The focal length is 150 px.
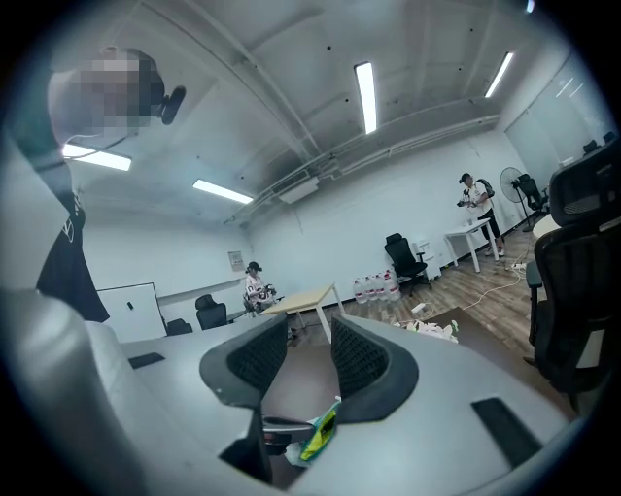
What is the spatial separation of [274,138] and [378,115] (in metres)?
2.397

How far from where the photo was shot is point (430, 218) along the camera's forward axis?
2.620 metres

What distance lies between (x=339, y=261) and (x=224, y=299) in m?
2.902

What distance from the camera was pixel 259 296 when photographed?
2348 millimetres

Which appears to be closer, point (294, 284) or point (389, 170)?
point (389, 170)

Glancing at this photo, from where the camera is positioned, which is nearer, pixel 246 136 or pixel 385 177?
pixel 246 136

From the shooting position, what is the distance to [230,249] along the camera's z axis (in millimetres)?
3736

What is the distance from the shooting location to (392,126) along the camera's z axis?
2687 mm

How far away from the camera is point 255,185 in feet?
10.888

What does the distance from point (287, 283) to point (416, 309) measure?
309.4 cm

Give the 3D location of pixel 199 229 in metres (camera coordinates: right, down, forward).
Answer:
(-2.695, -0.436, 3.055)

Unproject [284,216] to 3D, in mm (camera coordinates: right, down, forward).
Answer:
(-730, -864, 3978)

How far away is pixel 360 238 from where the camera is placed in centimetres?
323.3

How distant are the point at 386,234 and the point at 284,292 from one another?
3045 millimetres

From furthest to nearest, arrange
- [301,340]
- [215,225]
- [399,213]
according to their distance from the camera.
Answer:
[215,225] → [399,213] → [301,340]

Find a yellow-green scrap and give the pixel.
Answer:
(320, 435)

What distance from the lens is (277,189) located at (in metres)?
3.098

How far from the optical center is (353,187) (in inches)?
128.29
